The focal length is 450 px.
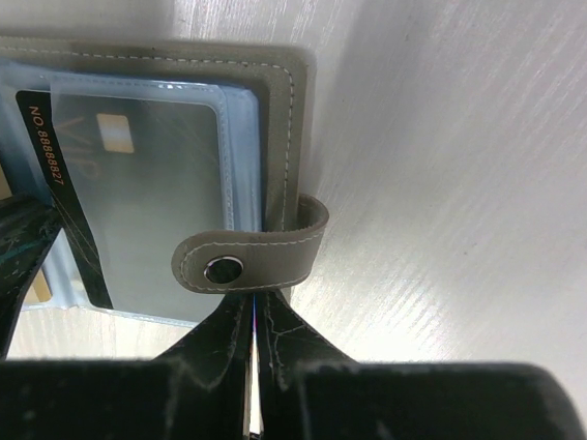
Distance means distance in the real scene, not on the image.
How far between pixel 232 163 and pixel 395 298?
7.7 centimetres

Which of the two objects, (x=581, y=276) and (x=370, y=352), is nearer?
(x=581, y=276)

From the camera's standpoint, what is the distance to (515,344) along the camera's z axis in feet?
0.536

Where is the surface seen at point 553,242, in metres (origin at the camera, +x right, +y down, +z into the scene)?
(0.075, 0.007, 0.135)

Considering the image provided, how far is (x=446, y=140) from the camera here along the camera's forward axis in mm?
118

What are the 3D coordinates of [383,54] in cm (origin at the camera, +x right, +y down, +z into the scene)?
(2.1, -3.8, 10.6)

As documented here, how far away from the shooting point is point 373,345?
172 millimetres

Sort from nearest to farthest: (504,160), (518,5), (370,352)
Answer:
(518,5) < (504,160) < (370,352)

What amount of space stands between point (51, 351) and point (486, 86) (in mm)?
205

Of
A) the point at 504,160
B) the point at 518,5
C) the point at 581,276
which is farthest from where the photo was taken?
the point at 581,276

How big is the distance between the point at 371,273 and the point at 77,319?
0.124m

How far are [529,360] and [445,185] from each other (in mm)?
86

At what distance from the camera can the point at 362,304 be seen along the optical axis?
15.9 centimetres

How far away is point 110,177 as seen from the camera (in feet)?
0.397

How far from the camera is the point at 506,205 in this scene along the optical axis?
128 millimetres

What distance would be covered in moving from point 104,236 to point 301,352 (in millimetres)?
82

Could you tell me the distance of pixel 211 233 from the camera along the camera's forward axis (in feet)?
0.354

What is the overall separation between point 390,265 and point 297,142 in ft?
0.176

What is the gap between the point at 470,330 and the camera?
162mm

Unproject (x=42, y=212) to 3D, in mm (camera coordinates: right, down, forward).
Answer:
(-74, -2, 126)

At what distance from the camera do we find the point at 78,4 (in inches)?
4.10
